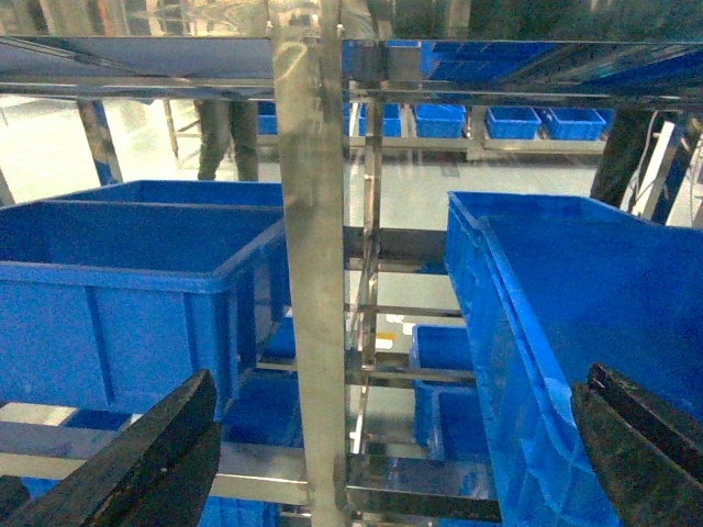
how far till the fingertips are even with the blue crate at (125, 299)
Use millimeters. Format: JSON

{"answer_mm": 287}

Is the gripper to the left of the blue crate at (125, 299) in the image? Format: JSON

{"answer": false}

